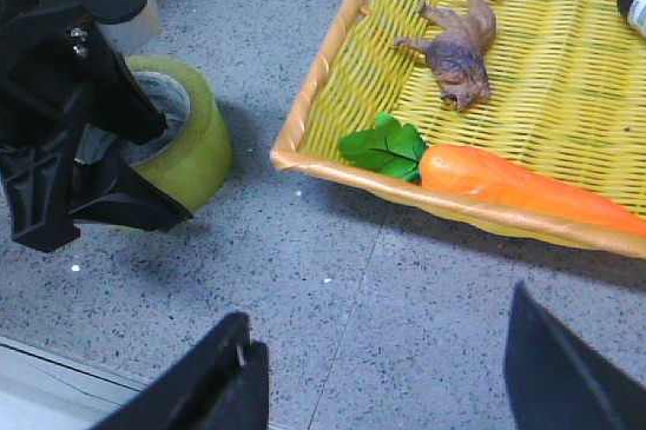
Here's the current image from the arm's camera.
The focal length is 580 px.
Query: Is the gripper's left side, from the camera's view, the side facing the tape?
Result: yes
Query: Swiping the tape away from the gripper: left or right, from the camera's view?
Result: left
